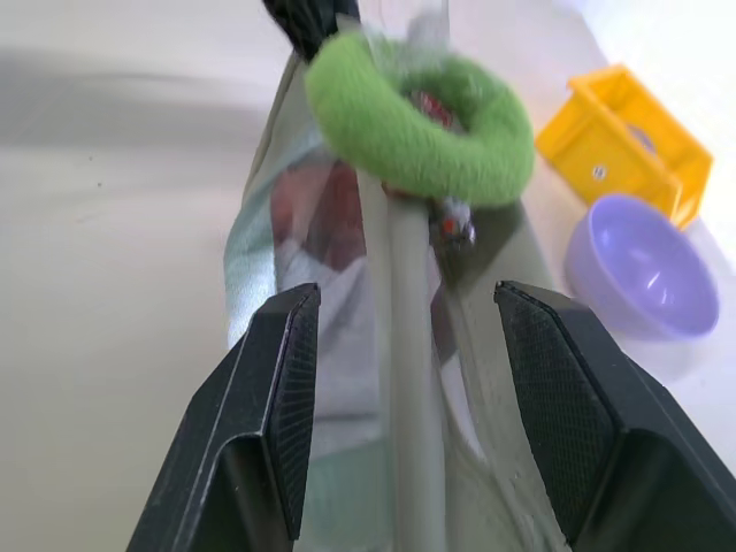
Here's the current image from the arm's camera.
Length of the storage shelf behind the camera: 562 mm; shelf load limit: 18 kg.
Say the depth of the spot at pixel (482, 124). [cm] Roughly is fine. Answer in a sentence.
From where the picture was taken, the spot at pixel (482, 124) is about 12 cm away.
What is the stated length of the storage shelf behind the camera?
The stated length of the storage shelf is 562 mm.
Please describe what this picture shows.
The picture shows the two dark fingers of a gripper above a pale surface, with a fuzzy green ring, a pale strip, plastic packaging, a yellow-orange container and a purple container in view.
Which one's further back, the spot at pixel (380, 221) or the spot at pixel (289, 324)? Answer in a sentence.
Comparing the spot at pixel (380, 221) with the spot at pixel (289, 324), the object at greater depth is the spot at pixel (380, 221).
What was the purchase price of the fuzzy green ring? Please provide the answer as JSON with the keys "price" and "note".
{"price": null, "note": "The price cannot be determined from the photo."}
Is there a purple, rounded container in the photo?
Yes, a purple, rounded container is visible.
